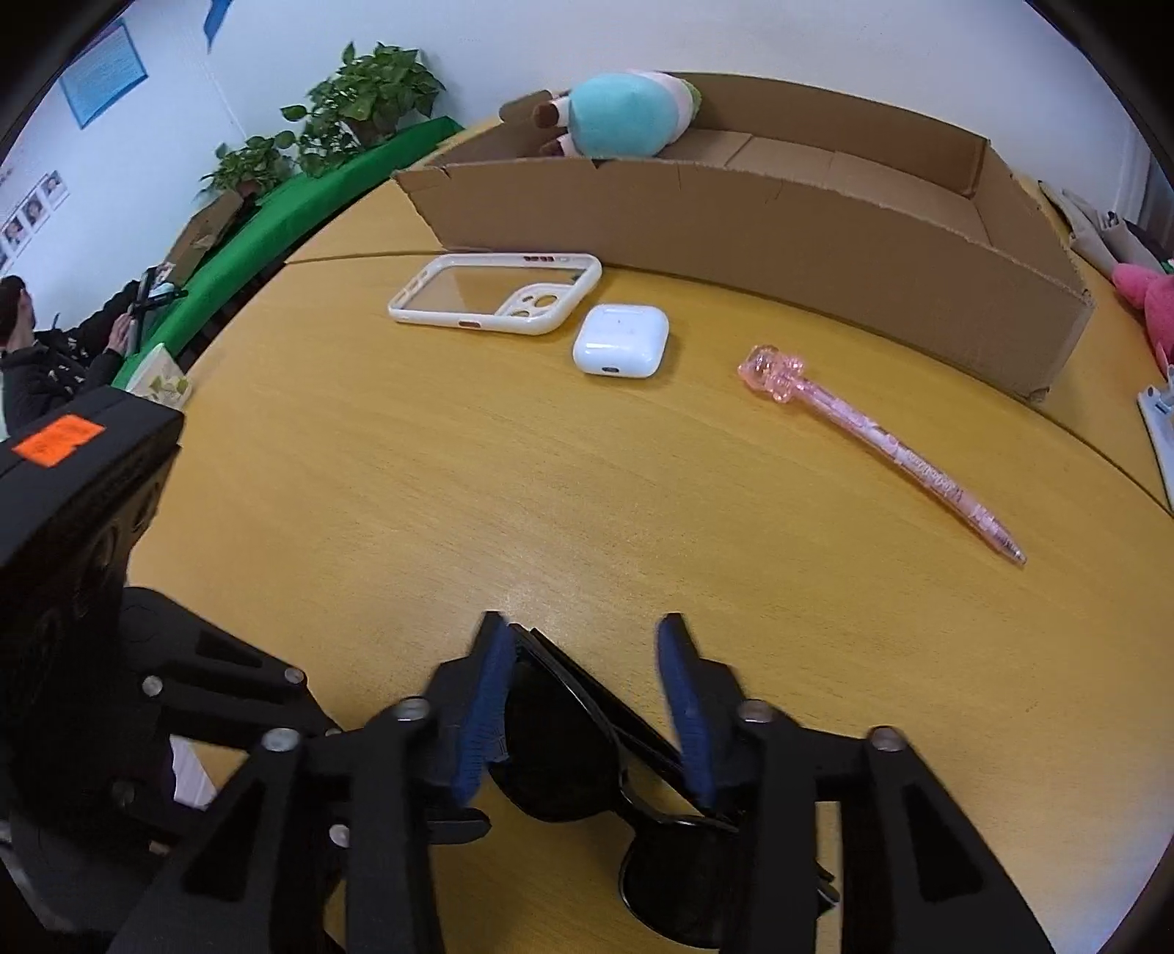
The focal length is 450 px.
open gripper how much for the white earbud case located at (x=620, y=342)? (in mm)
43 mm
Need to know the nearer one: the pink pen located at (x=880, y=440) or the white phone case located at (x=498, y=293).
the pink pen
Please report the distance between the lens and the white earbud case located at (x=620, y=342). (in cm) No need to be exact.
20 cm
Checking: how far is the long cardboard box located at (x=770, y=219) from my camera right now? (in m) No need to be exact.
0.17 m
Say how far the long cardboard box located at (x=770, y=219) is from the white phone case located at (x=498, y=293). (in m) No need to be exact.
0.18 m
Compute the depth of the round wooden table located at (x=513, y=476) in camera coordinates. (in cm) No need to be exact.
20 cm
